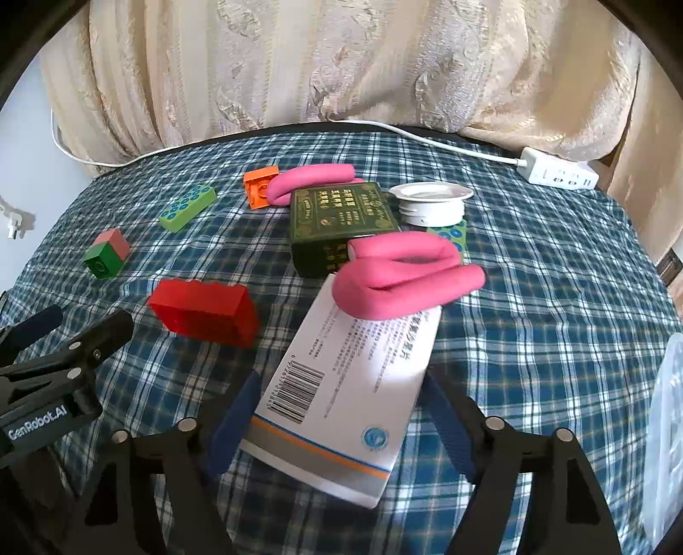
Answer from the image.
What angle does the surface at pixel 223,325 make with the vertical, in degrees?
8 degrees
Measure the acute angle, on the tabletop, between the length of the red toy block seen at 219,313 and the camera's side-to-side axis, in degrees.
7 degrees
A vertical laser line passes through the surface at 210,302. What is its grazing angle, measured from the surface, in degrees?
89 degrees
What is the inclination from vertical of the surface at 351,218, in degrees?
89 degrees
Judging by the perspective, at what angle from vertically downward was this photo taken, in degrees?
40 degrees
